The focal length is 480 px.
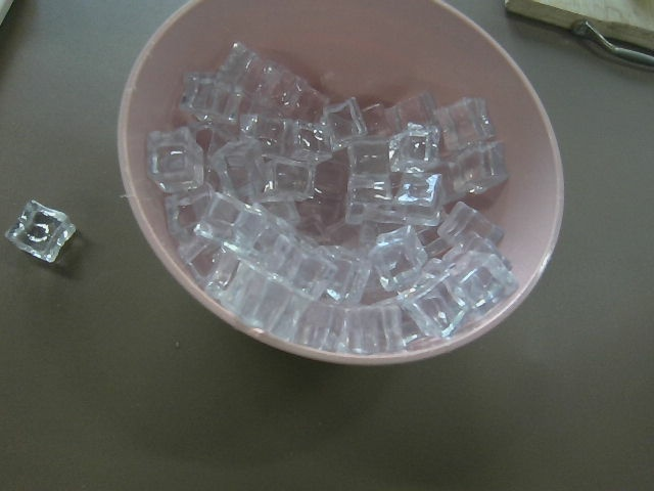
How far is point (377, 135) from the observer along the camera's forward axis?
0.265 m

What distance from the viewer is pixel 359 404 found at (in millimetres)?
259

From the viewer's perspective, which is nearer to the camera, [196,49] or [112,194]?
[196,49]

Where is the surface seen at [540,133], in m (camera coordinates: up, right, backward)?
(0.058, 0.108, -0.241)

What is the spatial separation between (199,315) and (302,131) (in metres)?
0.114

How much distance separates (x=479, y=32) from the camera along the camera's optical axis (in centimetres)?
25.4

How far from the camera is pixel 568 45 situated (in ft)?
1.309

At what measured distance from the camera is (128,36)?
318 millimetres

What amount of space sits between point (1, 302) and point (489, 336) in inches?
10.69

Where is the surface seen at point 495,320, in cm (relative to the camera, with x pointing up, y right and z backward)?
(-3.0, 6.9, -19.4)

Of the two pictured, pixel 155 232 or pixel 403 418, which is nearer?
pixel 155 232

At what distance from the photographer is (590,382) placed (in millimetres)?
292

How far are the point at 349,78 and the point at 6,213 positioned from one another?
20.7cm

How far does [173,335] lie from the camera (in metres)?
0.253

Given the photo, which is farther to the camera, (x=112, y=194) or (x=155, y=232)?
(x=112, y=194)

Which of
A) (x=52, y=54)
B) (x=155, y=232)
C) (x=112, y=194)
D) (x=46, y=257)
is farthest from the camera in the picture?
(x=52, y=54)

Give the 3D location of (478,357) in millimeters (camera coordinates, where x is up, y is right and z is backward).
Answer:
(-65, 90, -283)

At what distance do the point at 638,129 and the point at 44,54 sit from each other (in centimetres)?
43.7

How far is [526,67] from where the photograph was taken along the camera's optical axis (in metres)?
0.379

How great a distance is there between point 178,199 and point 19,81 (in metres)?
0.164

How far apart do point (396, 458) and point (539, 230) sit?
139 millimetres

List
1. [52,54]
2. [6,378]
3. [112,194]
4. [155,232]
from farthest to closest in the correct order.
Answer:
[52,54] > [112,194] > [6,378] > [155,232]

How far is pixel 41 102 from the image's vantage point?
0.288 metres
